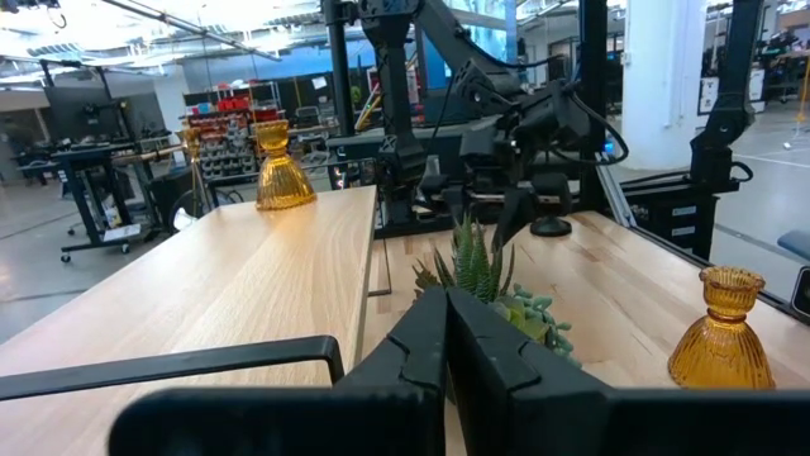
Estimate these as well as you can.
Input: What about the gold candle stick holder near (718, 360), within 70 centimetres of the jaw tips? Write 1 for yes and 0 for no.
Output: 1
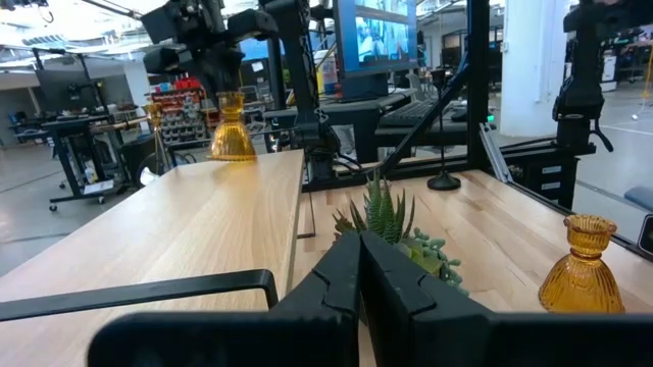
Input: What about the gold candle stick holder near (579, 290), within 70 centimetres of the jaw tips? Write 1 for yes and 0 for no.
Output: 1
